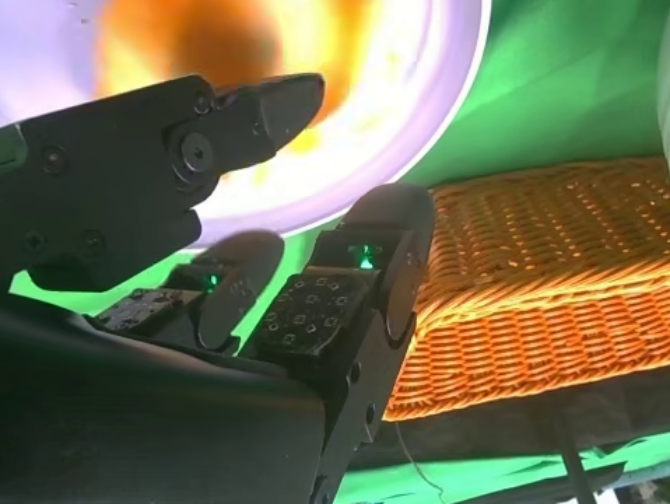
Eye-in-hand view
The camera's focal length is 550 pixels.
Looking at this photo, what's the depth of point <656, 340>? 16.2 in
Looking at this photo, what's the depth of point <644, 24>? 8.7 in
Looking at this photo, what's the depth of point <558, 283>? 9.3 in
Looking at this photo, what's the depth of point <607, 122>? 10.8 in
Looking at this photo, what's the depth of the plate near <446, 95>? 8.2 in
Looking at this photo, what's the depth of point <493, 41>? 8.3 in
